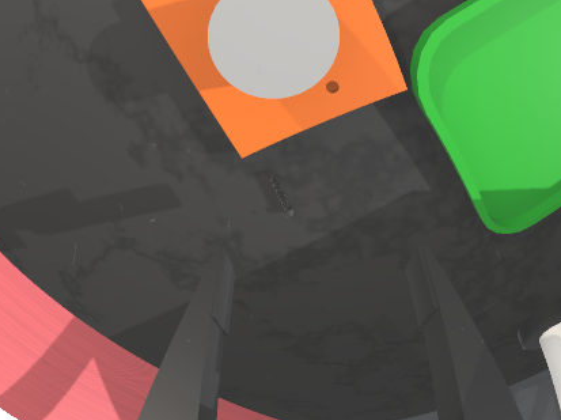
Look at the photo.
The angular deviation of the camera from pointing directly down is 38 deg.
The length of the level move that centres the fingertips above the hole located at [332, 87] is 5.4 centimeters.
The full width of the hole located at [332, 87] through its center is 0.6 centimeters.
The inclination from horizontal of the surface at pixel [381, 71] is 0 deg.
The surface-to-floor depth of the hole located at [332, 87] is 0.4 centimeters.
